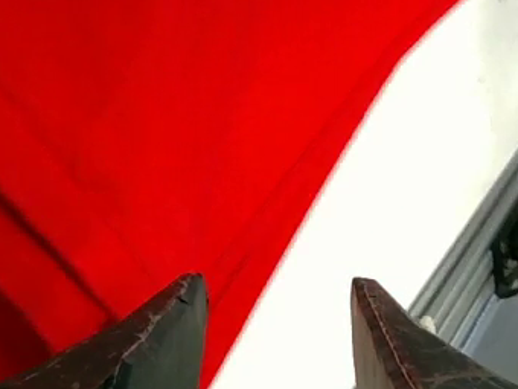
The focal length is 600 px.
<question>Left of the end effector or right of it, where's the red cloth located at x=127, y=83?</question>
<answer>left</answer>
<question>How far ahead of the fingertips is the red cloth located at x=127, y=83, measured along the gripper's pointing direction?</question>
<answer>8.4 cm</answer>
